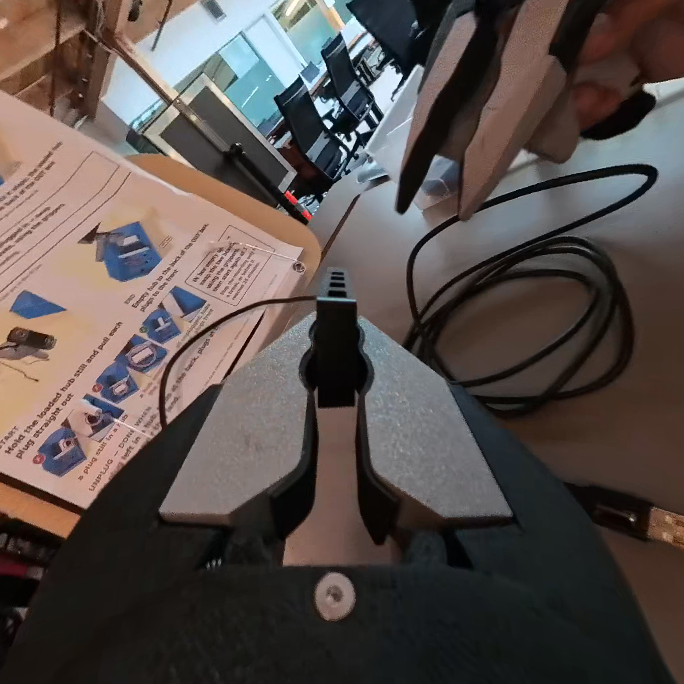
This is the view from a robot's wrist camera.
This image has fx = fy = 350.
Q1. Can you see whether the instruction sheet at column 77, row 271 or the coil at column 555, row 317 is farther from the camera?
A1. The instruction sheet.

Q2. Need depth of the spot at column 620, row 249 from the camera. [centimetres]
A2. Approximately 23.0cm.

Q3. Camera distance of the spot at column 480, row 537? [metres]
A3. Approximately 0.060m.

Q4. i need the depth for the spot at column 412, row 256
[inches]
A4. Approximately 13.6in.

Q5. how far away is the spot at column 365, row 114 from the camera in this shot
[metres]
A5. Approximately 3.627m.

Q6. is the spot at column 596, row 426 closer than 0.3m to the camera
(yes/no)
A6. Yes.

